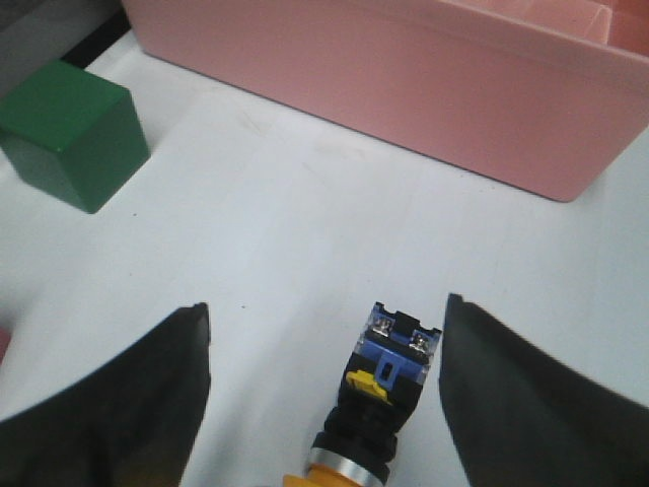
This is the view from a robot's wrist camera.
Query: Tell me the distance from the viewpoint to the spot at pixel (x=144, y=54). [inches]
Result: 13 in
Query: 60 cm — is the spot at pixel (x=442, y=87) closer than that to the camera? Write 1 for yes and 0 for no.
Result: 1
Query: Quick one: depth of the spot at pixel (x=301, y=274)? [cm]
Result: 25 cm
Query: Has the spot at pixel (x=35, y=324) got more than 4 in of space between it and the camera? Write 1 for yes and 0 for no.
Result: 1
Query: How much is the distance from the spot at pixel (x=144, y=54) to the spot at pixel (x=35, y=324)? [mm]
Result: 197 mm
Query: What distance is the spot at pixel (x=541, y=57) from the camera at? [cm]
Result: 22 cm
